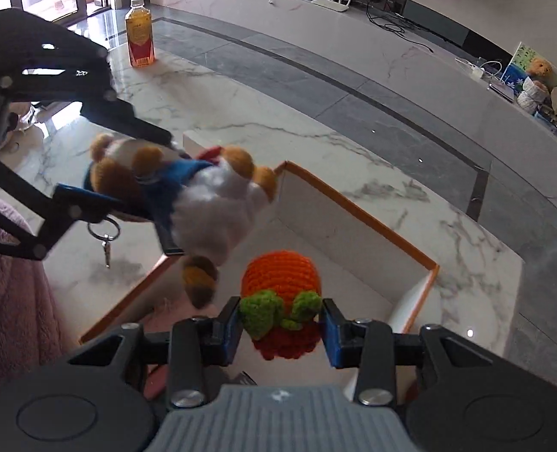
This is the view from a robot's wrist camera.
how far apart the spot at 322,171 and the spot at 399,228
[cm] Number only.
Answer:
16.1
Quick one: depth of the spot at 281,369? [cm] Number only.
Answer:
34.6
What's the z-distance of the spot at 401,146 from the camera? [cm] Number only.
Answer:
127.3
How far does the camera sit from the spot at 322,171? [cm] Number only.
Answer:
53.8
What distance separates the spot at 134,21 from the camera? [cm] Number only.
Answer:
58.2
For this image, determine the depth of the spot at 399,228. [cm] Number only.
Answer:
48.9
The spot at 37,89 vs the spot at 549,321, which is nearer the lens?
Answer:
spot at 37,89
